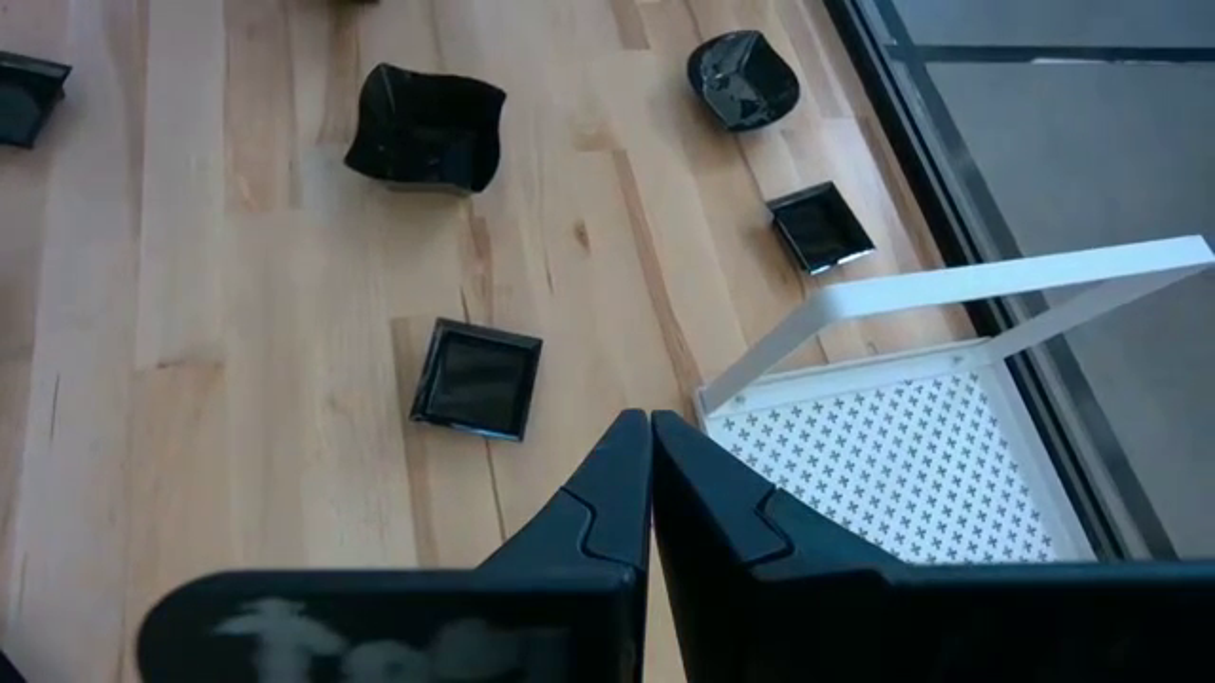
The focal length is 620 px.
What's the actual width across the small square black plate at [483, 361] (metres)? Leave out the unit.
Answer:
0.061
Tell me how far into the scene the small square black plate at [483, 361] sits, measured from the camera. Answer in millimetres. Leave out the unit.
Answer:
356
